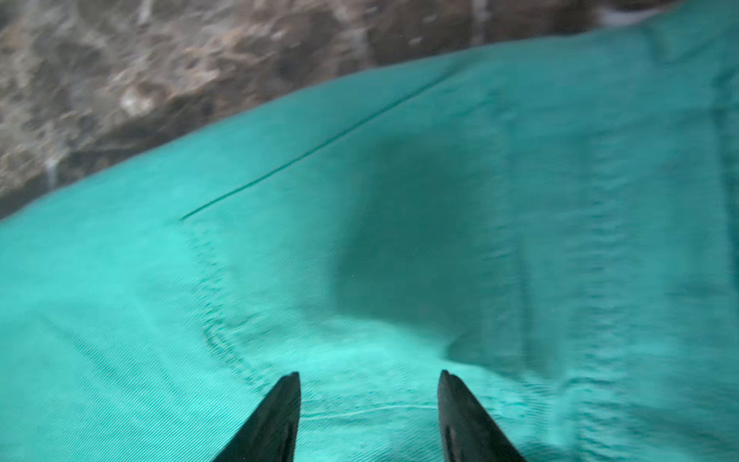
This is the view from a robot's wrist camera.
<question>How much reach is still needed along the approach axis to get level with the teal cloth at pixel x=473, y=212?
(1) 2.2 centimeters (2) 4.1 centimeters</question>
<answer>2</answer>
<question>Tell me the sideways offset of the teal cloth at pixel x=473, y=212 relative to the end effector.
(1) 4.5 centimeters right (2) 4.5 centimeters left</question>
<answer>1</answer>
<question>wrist camera: gripper needs up or down to point at the teal cloth at pixel x=473, y=212?
(1) down (2) up</question>
<answer>2</answer>
